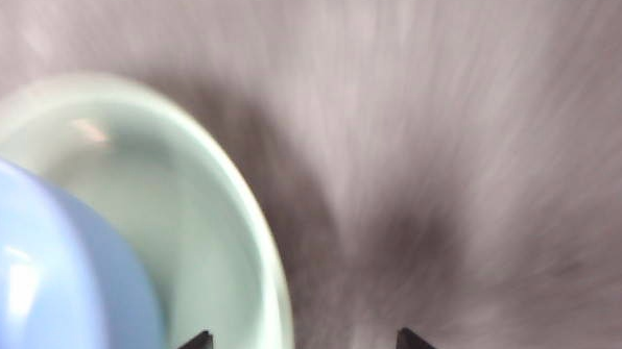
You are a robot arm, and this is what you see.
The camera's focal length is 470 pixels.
If the fingertips moved straight toward the green plate @ <104, 138> and could travel 34 cm, would they reach it? (yes/no)
yes
which way should the bowl @ <63, 325> move sideways to be horizontally centered in the image? one word please.
right
To reach the green plate @ <104, 138>, which vertical direction in the picture must the bowl @ <63, 325> travel?
up
